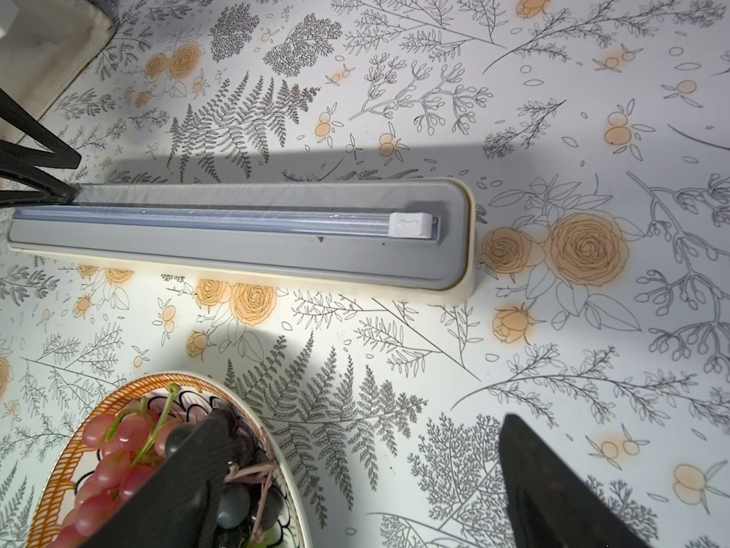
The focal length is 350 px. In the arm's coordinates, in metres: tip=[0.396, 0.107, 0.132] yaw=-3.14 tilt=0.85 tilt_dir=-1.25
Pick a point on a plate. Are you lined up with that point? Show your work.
Plate: pixel (202, 395)
Going straight down, the gripper lands at: (430, 400)
Error right in the picture ≈ -0.131 m
Error up in the picture ≈ 0.000 m
Picture right, in the arm's axes = (cos(yaw), sin(yaw)) = (cos(-3.14), sin(-3.14)) = (-1.000, -0.002)
Picture up, in the arm's axes = (-sin(yaw), cos(yaw)) = (0.002, -1.000)
Move = error right * picture right + error up * picture up = -0.131 * (-1.000, -0.002) + 0.000 * (0.002, -1.000) = (0.131, 0.000) m
Target = tip + move = (0.396, 0.107) + (0.131, 0.000) = (0.527, 0.107) m
Distance to move = sqrt(0.131^2 + 0.000^2) = 0.131 m
Lined up (within 0.02 m)? 0.131 >= 0.02, so no
